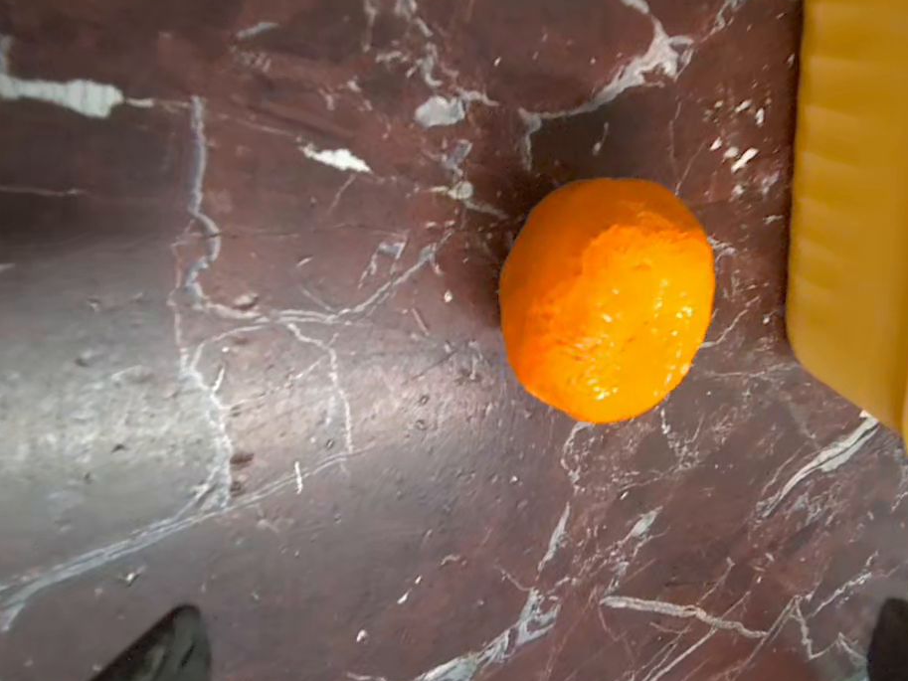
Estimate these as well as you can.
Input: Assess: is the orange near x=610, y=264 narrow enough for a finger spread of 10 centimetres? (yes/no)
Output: Yes.
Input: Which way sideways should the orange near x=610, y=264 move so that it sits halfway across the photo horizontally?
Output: Left.
